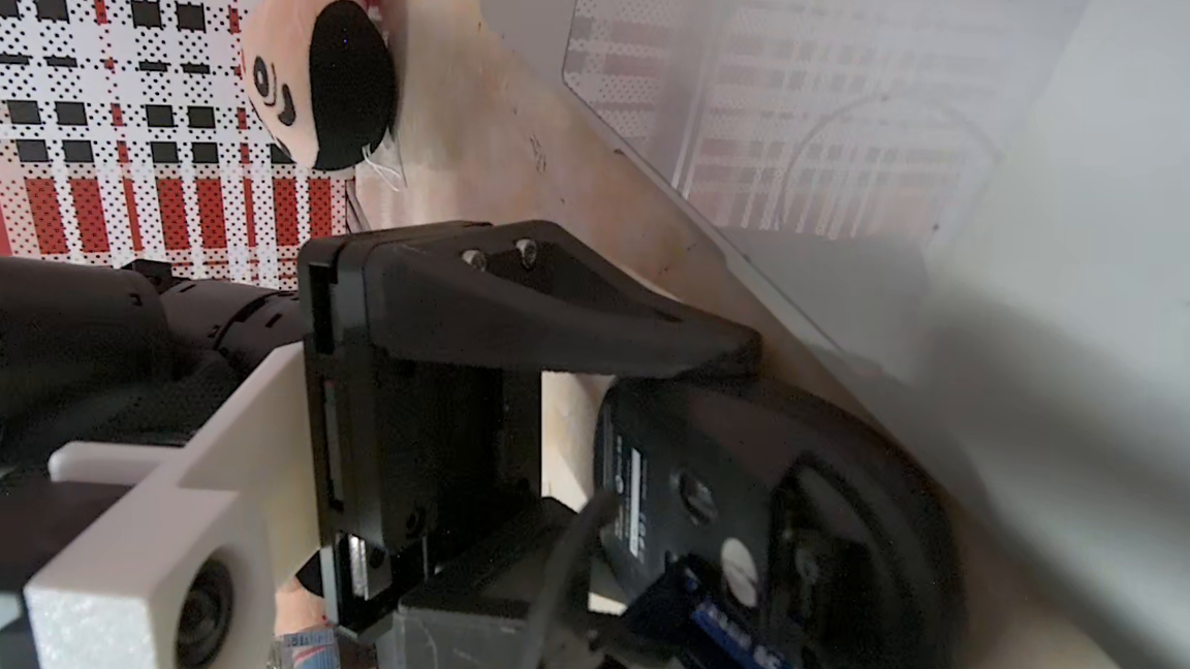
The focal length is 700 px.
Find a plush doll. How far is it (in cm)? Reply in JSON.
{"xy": [317, 68], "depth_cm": 42.2}
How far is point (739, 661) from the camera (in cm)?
12.1
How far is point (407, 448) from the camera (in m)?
0.173
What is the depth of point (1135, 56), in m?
0.075
